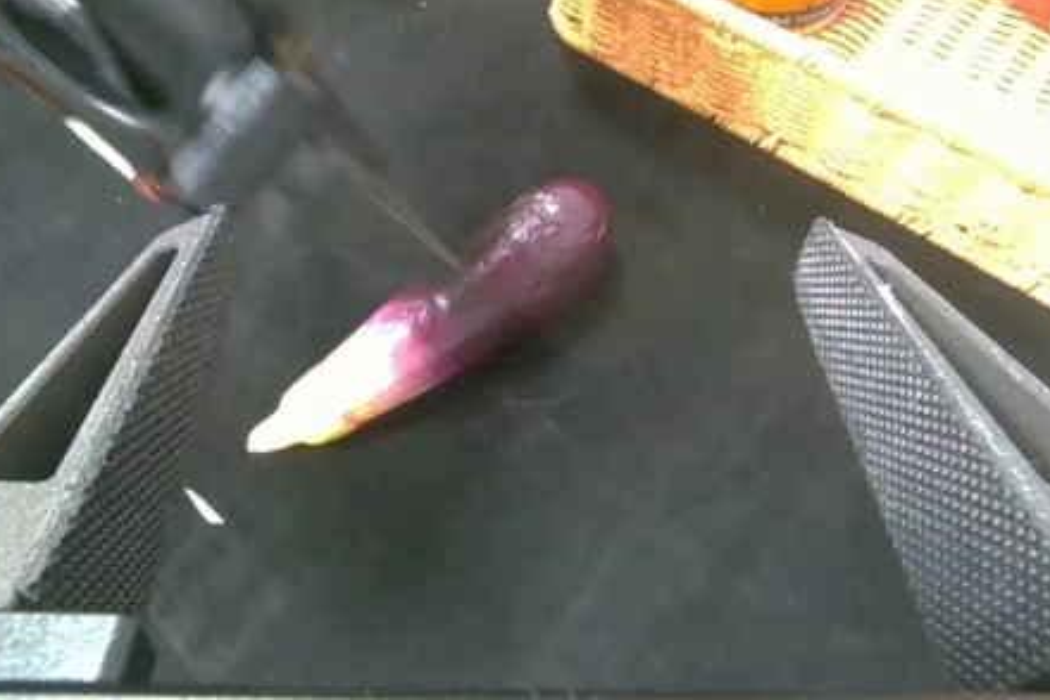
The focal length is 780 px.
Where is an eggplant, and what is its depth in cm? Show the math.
Pixel: (429, 332)
Edge pixels: (297, 444), (605, 201)
Span in pixels = sqrt((605 - 297)^2 + (444 - 201)^2) = 392 px
True span: about 15.5 cm
Distance from the camera = focal length * true span / span in pixels = 780 * 15.5 / 392 = 30.8 cm
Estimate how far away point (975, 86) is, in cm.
32.5
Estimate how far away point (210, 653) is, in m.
0.287
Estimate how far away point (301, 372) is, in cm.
32.8
